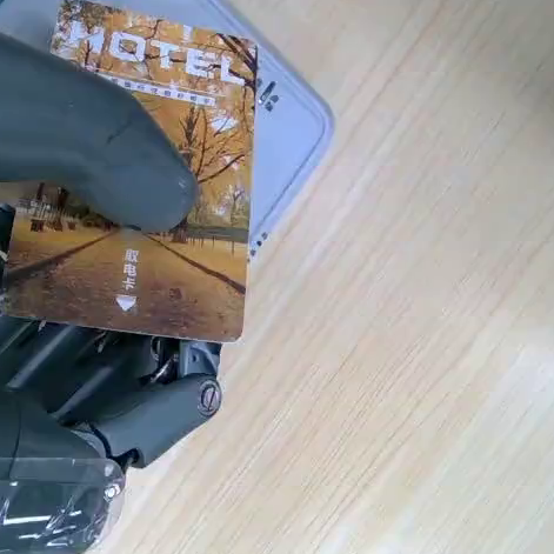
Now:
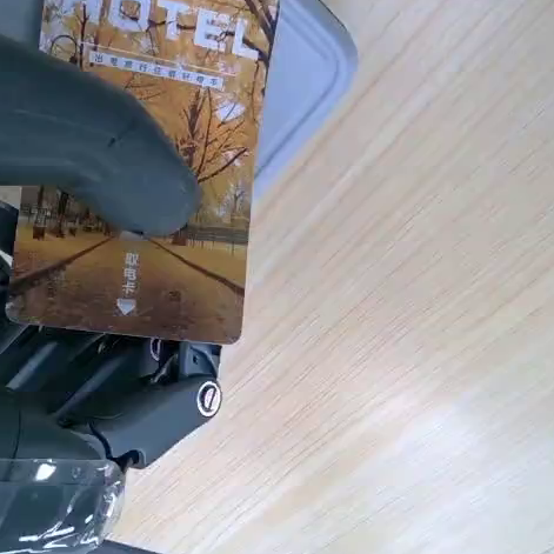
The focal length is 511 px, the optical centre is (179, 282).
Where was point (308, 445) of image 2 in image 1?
[327, 520]
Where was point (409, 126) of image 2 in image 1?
[365, 189]
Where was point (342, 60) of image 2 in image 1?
[325, 116]
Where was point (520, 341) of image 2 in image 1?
[485, 383]
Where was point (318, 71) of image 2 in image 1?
[309, 127]
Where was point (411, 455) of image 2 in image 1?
[421, 525]
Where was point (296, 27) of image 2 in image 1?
[292, 96]
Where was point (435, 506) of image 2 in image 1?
out of view
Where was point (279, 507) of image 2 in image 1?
out of view
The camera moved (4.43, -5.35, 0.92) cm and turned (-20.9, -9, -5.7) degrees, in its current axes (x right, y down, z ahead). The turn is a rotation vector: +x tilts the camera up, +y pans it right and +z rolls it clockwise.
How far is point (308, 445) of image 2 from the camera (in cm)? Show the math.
Same point in image 1: (327, 520)
Lens distortion: small
With the camera's turn undone = (327, 520) rotated by (20.9, 9, 5.7) degrees = (385, 341)
Parallax in y = 341 - 445 = -104 px
Pixels from centre = 341 - 282 = 59 px
Depth = (focal length · move down - pixels from centre · move ahead) / parallax = (511 · (-5.35) - 59 · 0.92) / (-104) = (-2733.85 - 54.28) / (-104) = -2788.13 / (-104) = 26.8 cm
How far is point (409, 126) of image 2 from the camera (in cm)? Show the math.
Same point in image 1: (365, 189)
Lens distortion: small
With the camera's turn undone = (365, 189) rotated by (20.9, 9, 5.7) degrees = (521, -16)
Parallax in y = -16 - 126 = -142 px
Pixels from centre = -16 - 282 = -298 px
Depth = (focal length · move down - pixels from centre · move ahead) / parallax = (511 · (-5.35) - (-298) · 0.92) / (-142) = (-2733.85 - (-274.16)) / (-142) = -2459.69 / (-142) = 17.3 cm
